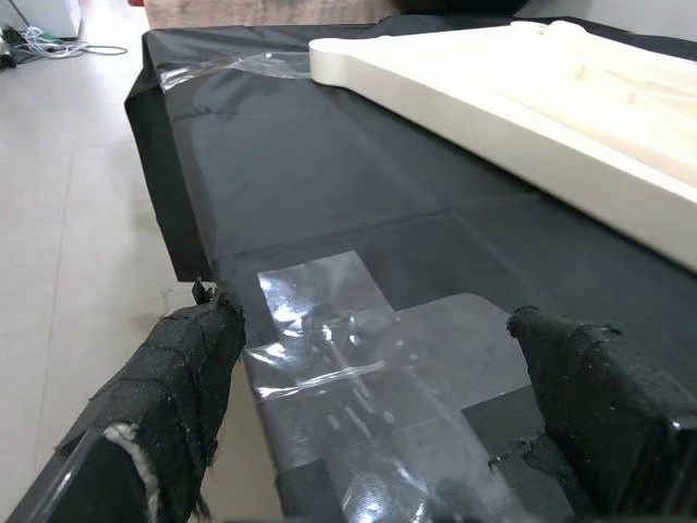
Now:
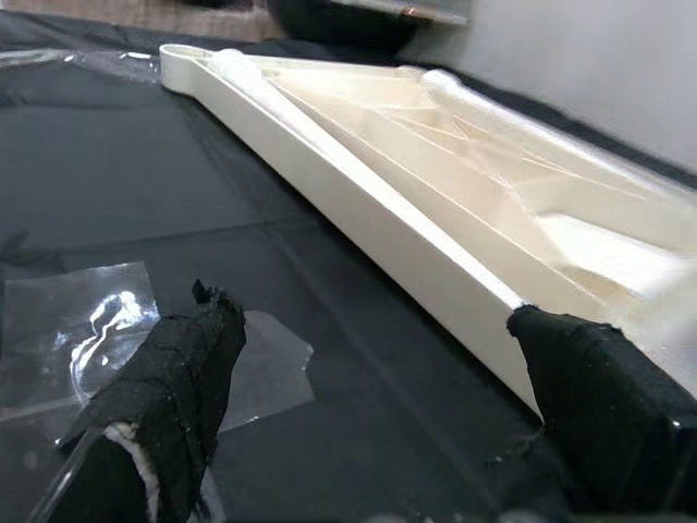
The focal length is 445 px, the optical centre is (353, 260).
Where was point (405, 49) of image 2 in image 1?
[525, 8]
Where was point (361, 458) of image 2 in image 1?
hidden
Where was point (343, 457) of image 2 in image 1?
hidden
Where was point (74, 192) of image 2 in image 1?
[276, 190]
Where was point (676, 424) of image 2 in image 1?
on the gripper
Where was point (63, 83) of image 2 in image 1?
[231, 89]
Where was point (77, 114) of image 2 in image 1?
[252, 117]
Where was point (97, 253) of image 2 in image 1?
[315, 245]
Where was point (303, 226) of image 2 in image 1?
[482, 208]
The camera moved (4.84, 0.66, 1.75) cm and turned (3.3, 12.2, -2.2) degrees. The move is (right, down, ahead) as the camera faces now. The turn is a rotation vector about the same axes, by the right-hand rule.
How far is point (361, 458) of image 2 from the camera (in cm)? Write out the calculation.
Match in image 1: hidden, so can't triangulate
Depth: about 14.1 cm
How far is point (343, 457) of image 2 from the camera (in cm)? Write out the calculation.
Match in image 1: hidden, so can't triangulate
Depth: about 14.0 cm
